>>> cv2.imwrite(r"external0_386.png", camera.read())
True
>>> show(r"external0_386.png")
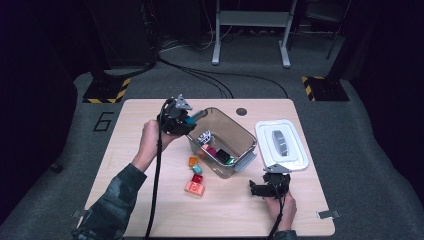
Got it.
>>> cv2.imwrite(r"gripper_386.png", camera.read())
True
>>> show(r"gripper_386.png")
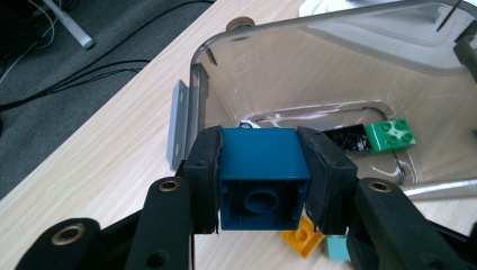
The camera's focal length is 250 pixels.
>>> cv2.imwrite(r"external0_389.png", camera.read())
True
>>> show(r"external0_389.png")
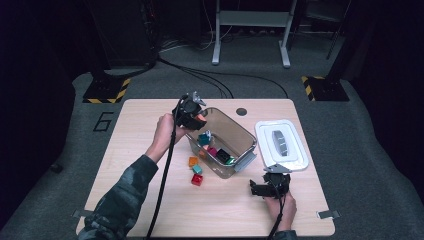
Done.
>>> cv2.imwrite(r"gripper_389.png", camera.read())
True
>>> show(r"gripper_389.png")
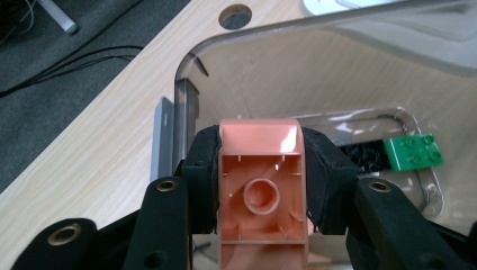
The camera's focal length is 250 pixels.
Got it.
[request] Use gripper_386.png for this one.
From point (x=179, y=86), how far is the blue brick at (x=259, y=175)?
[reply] approx. 6.9 inches
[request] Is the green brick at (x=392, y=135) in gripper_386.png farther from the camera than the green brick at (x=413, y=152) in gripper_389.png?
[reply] yep
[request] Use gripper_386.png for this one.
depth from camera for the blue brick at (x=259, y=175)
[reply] approx. 3.3 inches
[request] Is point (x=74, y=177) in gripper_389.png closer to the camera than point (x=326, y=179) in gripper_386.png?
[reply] nope
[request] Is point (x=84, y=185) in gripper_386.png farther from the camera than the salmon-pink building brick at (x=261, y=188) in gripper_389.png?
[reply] yep
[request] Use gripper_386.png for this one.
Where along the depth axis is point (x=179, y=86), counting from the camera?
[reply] approx. 9.2 inches
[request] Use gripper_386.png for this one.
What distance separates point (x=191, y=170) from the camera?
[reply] approx. 2.9 inches
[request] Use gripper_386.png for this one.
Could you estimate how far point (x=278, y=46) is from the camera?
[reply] approx. 9.6 inches
